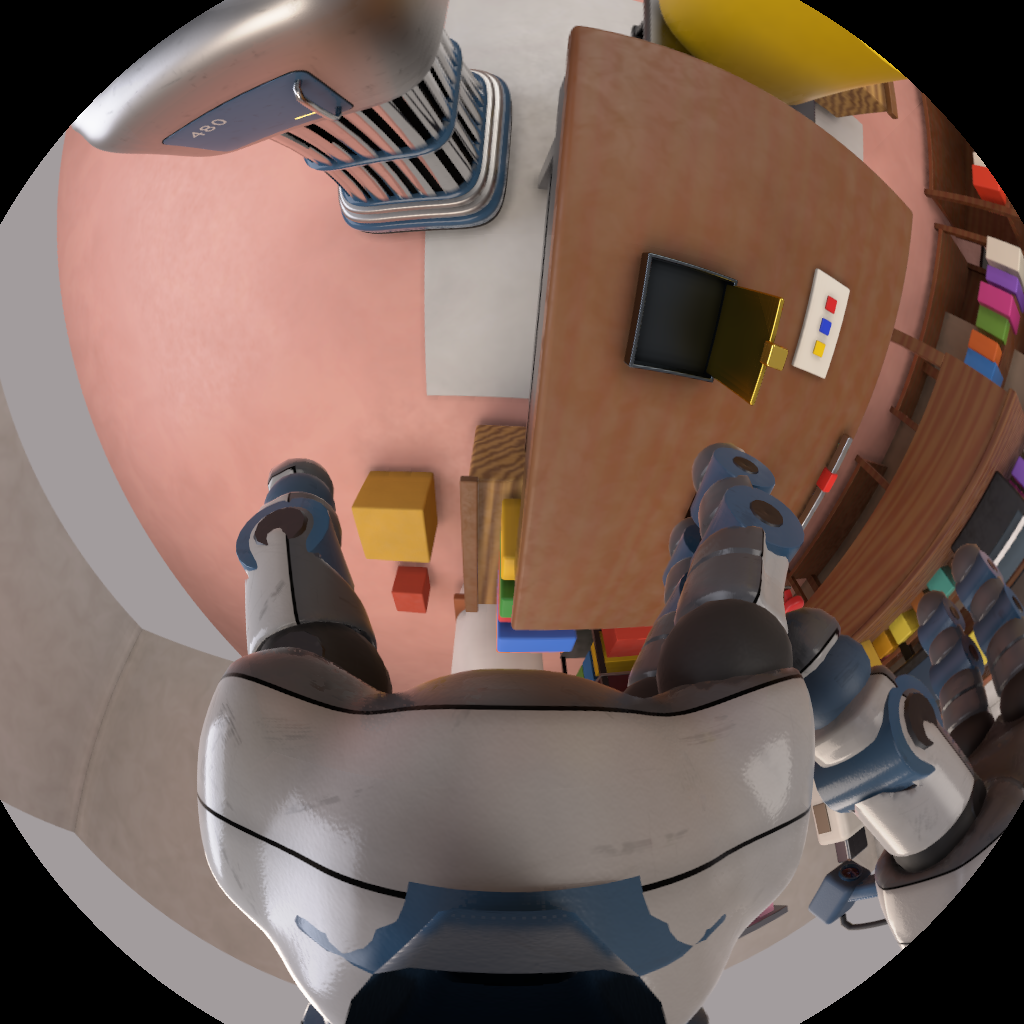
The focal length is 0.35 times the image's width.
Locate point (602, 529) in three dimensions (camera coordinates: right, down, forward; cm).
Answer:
(14.2, 2.7, 54.2)

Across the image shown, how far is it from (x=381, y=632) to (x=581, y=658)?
4.816 ft

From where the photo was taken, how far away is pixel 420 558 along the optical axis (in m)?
1.373

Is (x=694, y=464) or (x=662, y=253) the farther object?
(x=662, y=253)

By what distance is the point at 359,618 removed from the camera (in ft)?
0.214

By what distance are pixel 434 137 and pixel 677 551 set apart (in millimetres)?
726

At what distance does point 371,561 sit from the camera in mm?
1749

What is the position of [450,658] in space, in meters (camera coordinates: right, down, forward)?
(-0.454, 1.081, 2.435)

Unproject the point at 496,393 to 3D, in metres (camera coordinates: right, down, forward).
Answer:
(-0.055, -0.417, 1.197)

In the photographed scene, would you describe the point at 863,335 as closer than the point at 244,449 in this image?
Yes

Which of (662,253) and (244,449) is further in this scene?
(244,449)

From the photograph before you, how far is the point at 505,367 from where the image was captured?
1.136 metres

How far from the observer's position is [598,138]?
8.10 inches

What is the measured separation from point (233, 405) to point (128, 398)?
0.862 meters

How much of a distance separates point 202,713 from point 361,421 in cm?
381.2

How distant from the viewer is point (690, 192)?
0.772ft

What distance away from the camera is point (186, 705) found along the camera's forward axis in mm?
2271

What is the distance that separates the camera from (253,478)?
1.387 meters

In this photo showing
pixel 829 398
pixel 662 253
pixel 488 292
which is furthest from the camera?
pixel 488 292

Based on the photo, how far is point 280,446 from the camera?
129.2 centimetres

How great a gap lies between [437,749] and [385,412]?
1.351 meters

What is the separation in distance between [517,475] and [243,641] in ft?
10.525

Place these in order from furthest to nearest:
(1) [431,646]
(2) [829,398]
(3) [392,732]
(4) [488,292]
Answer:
1. (1) [431,646]
2. (4) [488,292]
3. (2) [829,398]
4. (3) [392,732]
